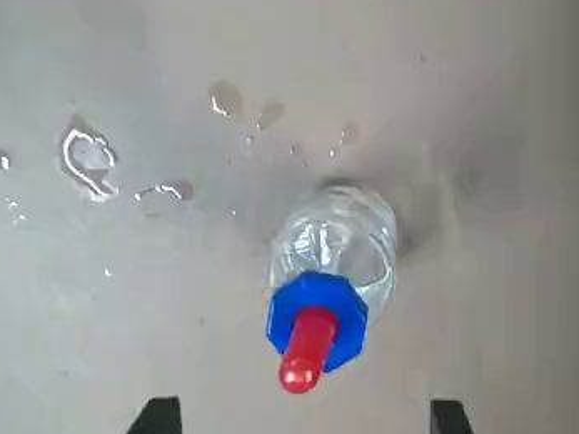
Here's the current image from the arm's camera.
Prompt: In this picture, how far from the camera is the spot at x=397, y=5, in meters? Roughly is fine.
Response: 0.29 m

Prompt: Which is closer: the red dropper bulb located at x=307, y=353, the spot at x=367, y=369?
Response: the red dropper bulb located at x=307, y=353

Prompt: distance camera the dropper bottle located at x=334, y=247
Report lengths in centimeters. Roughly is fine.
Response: 26 cm

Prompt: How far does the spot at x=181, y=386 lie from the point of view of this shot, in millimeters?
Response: 369 mm

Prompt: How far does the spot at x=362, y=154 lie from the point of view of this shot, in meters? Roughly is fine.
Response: 0.31 m

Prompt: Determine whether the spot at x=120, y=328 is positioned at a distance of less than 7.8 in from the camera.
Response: no

